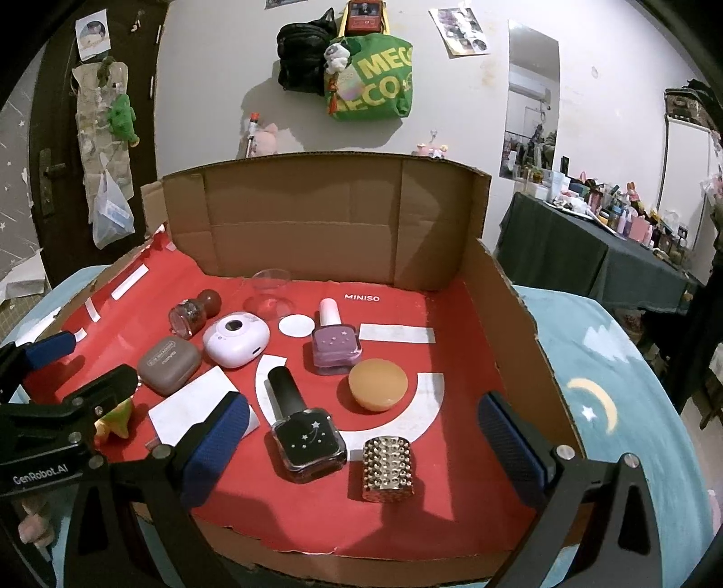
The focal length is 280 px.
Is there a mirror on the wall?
Yes, there is.
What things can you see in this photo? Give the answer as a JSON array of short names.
["cardboard box with red lining", "black bottle with star design", "purple bottle with pale cap", "tan round object", "gold studded cylinder", "pale pink rounded gadget", "grey-brown rounded case", "small dark red item with round top", "clear cup-like object", "white square", "gripper arms", "blue bedspread with moon and stars", "green bag", "black bag", "mirror", "cluttered table", "dark door", "hanging organizer", "white plastic bag", "green plush toy"]
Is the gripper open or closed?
The gripper is open.
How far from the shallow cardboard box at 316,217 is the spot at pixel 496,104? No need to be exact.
around 1195 mm
